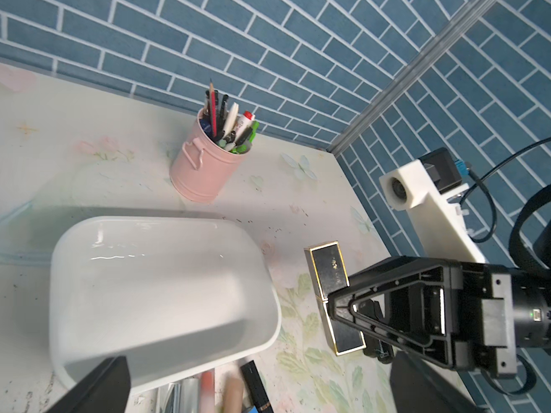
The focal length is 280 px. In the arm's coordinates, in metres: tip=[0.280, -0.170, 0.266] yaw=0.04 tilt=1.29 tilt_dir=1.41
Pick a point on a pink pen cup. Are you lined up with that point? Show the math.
Pink pen cup: pixel (202, 168)
Going straight down, the gripper lands: below the image
Gap right in the image ≈ 0.029 m
Gap up in the image ≈ 0.295 m
Image right, in the arm's axes = (cos(yaw), sin(yaw)) = (cos(0.04), sin(0.04)) = (0.999, 0.040)
Image up, in the arm's axes = (-sin(yaw), cos(yaw)) = (-0.040, 0.999)
Move = gap right * image right + gap up * image up = 0.029 * (0.999, 0.040) + 0.295 * (-0.040, 0.999) = (0.017, 0.296) m
Goal = tip + move = (0.280, -0.170) + (0.017, 0.296) = (0.297, 0.126) m
Distance to move = sqrt(0.017^2 + 0.296^2) = 0.296 m
Lined up (within 0.02 m)? 0.296 >= 0.02, so no
